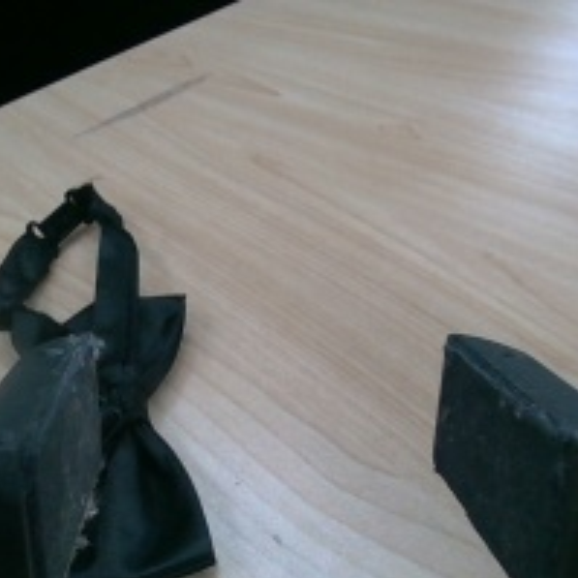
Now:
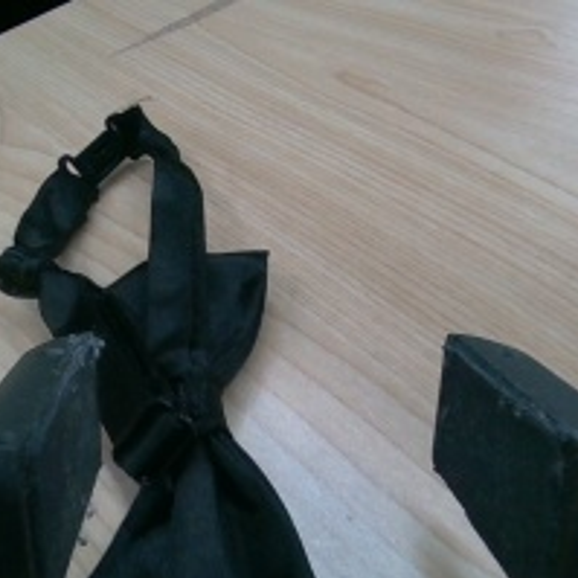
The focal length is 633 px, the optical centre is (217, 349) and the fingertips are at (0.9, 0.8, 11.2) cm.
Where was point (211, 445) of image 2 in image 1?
[135, 431]
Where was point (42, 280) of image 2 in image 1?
[13, 317]
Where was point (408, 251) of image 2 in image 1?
[294, 294]
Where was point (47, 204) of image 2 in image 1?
[18, 260]
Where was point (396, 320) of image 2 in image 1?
[281, 346]
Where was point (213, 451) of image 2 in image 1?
[136, 435]
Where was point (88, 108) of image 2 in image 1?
[51, 181]
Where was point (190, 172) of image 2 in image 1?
[129, 236]
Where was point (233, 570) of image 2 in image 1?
[148, 516]
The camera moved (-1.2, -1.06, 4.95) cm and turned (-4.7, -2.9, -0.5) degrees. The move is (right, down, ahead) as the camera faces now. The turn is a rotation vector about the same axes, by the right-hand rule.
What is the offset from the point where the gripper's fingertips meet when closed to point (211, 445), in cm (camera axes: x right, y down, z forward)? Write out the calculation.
In image 1: (135, 431)
Lens distortion: small
Corrected for the turn = (135, 431) rotated by (4.7, 2.9, 0.5) degrees = (167, 378)
Shift in y = 378 - 445 = -67 px
Pixels from centre = 378 - 349 = 29 px
Depth = (focal length * move down - pixels from centre * move ahead) / shift = (633 * (-1.06) - 29 * 4.95) / (-67) = (-670.98 - 143.55) / (-67) = -814.53 / (-67) = 12.2 cm
Right of the camera = (x - centre x) * depth / focal length = (211 - 217) * 12.2 / 633 = -0.1 cm
Down from the camera = (y - centre y) * depth / focal length = (445 - 349) * 12.2 / 633 = 1.9 cm
From the fingertips = (right, down, depth) - fingertips = (-0.1, 1.9, 12.2) - (0.9, 0.8, 11.2) = (-1.0, 1.1, 1.0) cm
Between the fingers? maybe
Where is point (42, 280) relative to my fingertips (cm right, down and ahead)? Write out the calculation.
In image 1: (13, 317)
Lens distortion: small
Corrected for the turn = (13, 317) rotated by (4.7, 2.9, 0.5) degrees = (47, 264)
Shift in y = 264 - 280 = -16 px
Pixels from centre = 264 - 349 = -85 px
Depth = (focal length * move down - pixels from centre * move ahead) / shift = (633 * (-1.06) - (-85) * 4.95) / (-16) = (-670.98 - (-420.75)) / (-16) = -250.23 / (-16) = 15.6 cm
Right of the camera = (x - centre x) * depth / focal length = (42 - 217) * 15.6 / 633 = -4.3 cm
Down from the camera = (y - centre y) * depth / focal length = (280 - 349) * 15.6 / 633 = -1.7 cm
From the fingertips = (right, down, depth) - fingertips = (-4.3, -1.7, 15.6) - (0.9, 0.8, 11.2) = (-5.2, -2.5, 4.4) cm
Between the fingers? no
